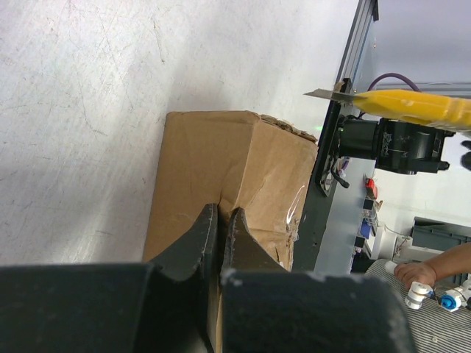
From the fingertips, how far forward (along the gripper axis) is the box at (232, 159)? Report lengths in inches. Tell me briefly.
Along the tool axis, the box at (232, 159) sits beyond the tool tip by 0.7 in.
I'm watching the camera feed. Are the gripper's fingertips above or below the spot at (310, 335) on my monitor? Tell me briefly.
In the image, the gripper's fingertips are above the spot at (310, 335).
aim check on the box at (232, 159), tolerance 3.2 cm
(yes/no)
Yes.
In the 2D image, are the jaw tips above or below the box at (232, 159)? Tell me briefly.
In the 2D image, the jaw tips are below the box at (232, 159).
